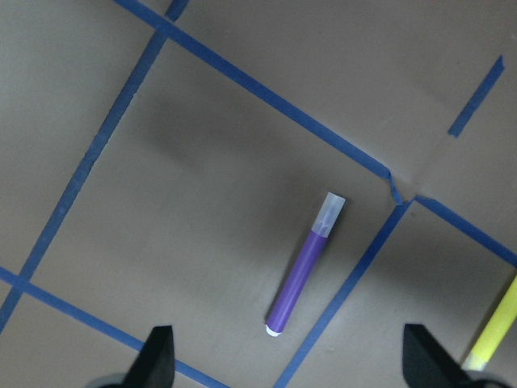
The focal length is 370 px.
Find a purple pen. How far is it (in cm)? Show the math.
Position in the image: (333, 205)
Endpoints: (270, 335), (337, 196)
Span in the image = √((337 − 270)² + (335 − 196)²) = 154 px
Physical span ≈ 13.3 cm
Distance from the camera = focal length × physical span / span in the image = 370 × 13.3 / 154 = 32.0 cm
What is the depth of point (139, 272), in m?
0.316
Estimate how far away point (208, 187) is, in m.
0.307
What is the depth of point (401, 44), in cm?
29.6
